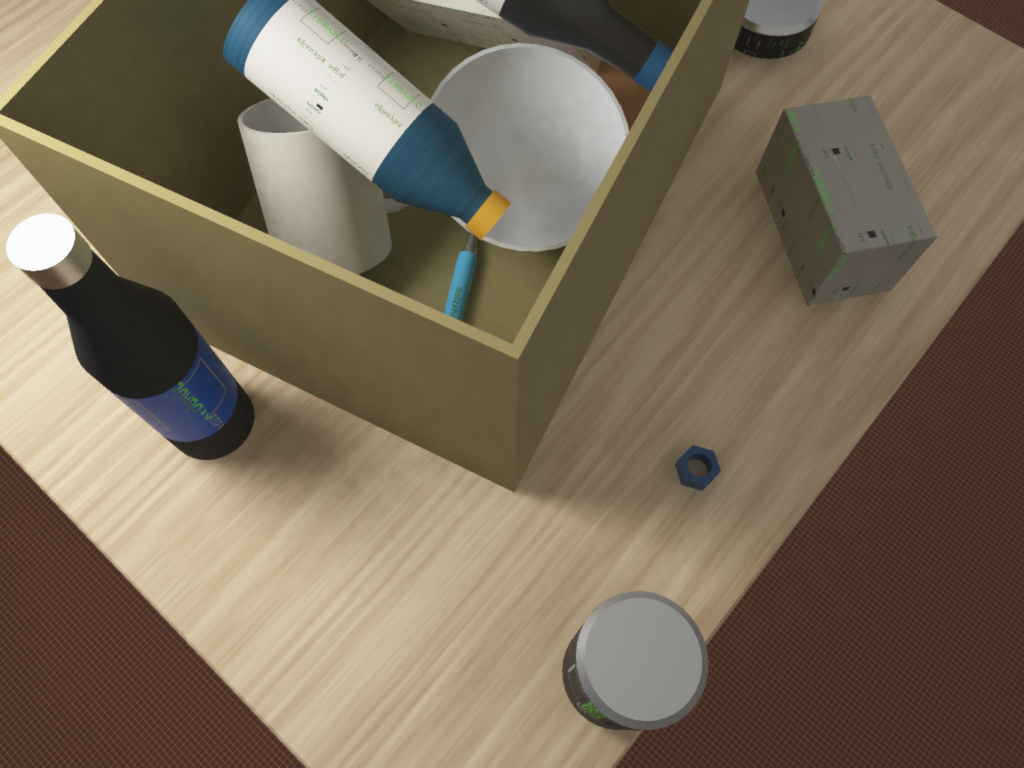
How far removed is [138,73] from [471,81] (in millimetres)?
220

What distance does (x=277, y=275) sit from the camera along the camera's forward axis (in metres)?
0.41

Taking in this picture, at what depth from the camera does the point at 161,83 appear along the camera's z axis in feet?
1.66

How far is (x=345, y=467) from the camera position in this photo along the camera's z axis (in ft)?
1.86

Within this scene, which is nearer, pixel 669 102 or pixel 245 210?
pixel 669 102

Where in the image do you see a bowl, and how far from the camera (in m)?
(534, 137), 0.612 m

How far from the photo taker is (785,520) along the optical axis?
55.4cm

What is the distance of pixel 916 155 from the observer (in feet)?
2.21

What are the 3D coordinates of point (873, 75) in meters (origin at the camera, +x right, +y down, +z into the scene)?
(0.313, -0.267, 0.706)

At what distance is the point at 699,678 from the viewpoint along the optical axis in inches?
15.72

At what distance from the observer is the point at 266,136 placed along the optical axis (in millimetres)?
513

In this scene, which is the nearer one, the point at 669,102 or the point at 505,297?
the point at 669,102

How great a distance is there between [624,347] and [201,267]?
29.9 centimetres

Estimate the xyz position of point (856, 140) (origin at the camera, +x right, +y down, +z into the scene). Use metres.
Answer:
(0.247, -0.175, 0.585)

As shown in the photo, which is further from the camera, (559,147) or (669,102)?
(559,147)

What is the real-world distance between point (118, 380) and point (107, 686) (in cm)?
108.9

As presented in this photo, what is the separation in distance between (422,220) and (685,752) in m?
1.01

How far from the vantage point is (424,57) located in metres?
0.71
